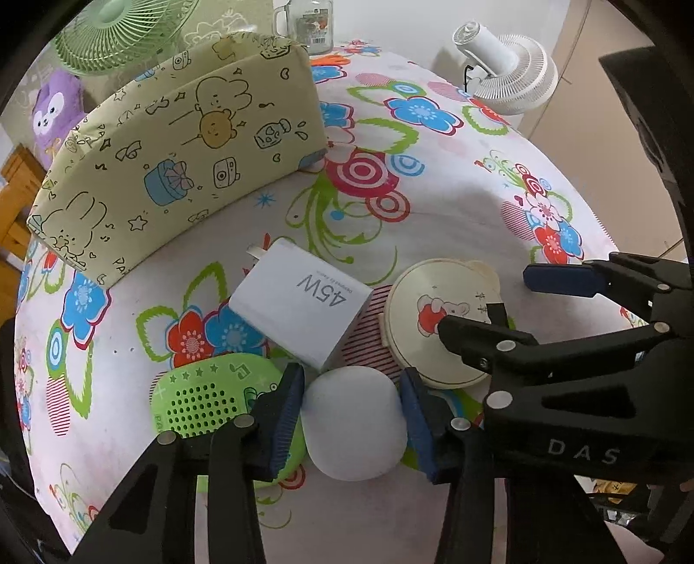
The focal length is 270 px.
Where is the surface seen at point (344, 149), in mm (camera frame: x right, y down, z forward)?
(-5, -125, 191)

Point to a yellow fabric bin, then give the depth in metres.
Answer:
[173,156], 0.106 metres

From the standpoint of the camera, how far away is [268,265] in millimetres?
124

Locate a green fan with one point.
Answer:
(116, 31)

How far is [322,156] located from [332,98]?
0.123 metres

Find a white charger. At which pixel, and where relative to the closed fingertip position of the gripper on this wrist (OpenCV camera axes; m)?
(299, 303), offset (-0.022, -0.034, -0.012)

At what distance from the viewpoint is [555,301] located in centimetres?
15.0

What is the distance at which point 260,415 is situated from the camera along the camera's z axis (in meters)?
0.082

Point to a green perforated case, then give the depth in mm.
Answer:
[203, 395], 118 mm

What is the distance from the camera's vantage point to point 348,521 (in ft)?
0.343

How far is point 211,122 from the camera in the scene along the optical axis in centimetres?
10.3

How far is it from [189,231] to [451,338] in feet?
0.597

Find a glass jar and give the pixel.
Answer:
[310,21]

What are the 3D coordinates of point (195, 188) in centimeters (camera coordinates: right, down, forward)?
(-9.6, -7.1, 13.4)

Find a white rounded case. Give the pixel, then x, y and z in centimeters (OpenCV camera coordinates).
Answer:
[354,421], at (0.2, 4.8, 10.1)

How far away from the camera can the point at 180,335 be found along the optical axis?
13.7 cm

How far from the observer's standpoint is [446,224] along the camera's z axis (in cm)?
16.7

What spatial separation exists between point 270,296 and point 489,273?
12.7 centimetres

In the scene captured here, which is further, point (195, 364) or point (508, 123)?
point (508, 123)

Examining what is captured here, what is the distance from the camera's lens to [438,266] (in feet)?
0.480

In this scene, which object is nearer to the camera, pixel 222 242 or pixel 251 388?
pixel 251 388

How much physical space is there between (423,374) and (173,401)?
0.442 feet

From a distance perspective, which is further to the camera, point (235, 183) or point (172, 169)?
point (235, 183)
